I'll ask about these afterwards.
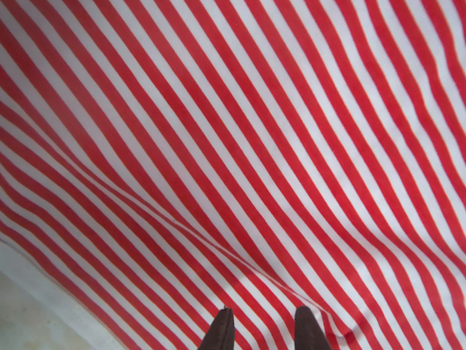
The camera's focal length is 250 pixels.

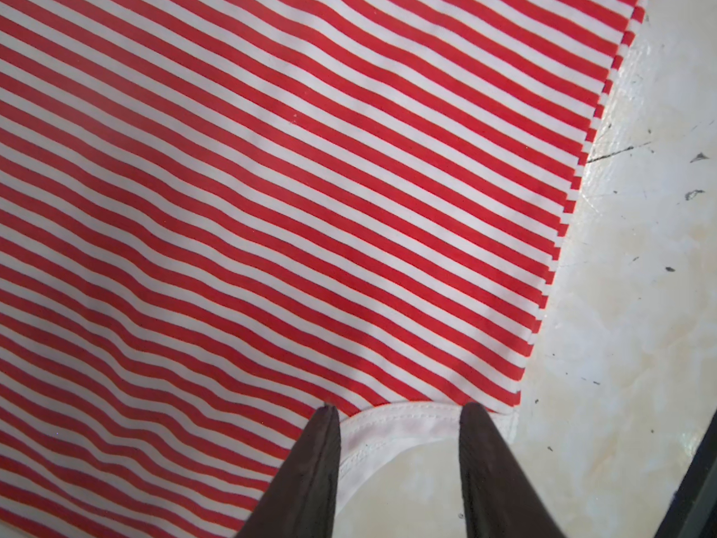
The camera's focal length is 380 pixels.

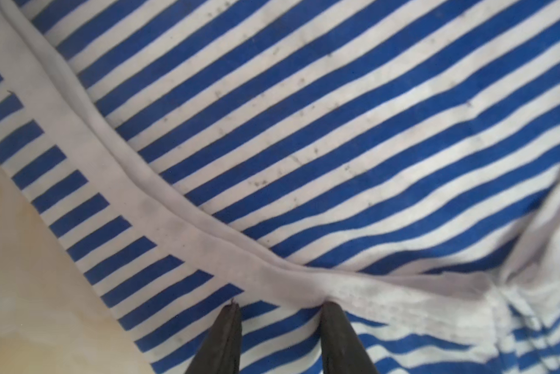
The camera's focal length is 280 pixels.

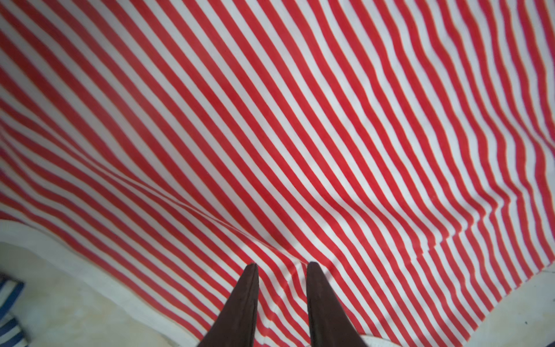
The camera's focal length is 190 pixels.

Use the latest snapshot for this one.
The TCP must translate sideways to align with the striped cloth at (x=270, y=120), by 0.003 meters to the left.
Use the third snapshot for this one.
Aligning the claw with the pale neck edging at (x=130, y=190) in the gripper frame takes 0.046 meters to the left and 0.040 meters up.
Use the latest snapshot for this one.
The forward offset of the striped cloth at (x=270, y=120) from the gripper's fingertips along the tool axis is 0.046 meters.
